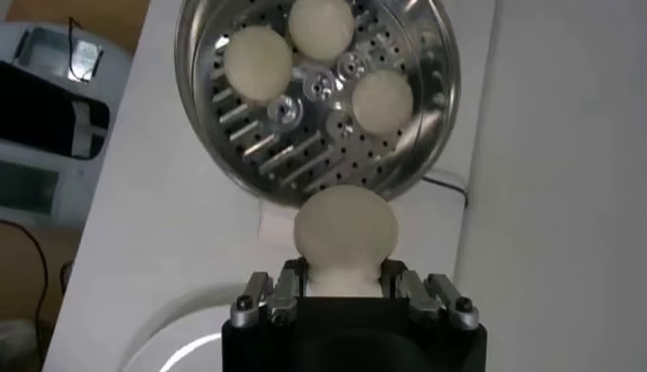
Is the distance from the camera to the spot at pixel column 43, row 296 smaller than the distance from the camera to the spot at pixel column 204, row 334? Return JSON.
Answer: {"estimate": false}
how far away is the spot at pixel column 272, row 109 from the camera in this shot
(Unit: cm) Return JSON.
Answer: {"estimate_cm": 38.9}
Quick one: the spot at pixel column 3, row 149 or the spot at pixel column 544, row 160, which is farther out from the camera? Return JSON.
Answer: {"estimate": "spot at pixel column 3, row 149"}
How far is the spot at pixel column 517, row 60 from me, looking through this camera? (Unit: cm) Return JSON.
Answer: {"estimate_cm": 59.2}
